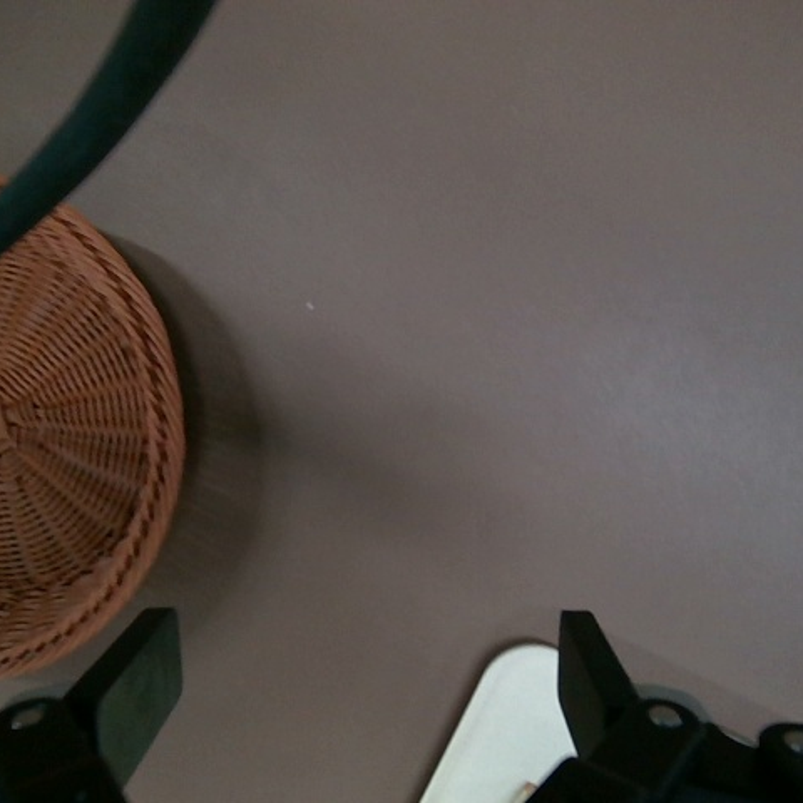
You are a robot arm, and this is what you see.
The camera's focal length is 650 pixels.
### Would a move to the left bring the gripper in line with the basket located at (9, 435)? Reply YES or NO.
YES

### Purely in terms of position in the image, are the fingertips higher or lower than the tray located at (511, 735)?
The fingertips are higher in the image.

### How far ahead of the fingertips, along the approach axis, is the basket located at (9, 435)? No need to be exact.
Approximately 24 cm.

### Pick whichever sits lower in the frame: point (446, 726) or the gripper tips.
Point (446, 726) is lower in the frame.

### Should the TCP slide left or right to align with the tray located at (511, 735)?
Right for the tray located at (511, 735).

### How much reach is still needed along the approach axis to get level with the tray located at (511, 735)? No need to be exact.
20 cm or so.

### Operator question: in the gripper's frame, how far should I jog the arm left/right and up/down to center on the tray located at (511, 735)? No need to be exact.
Go 7 cm right and 18 cm down.

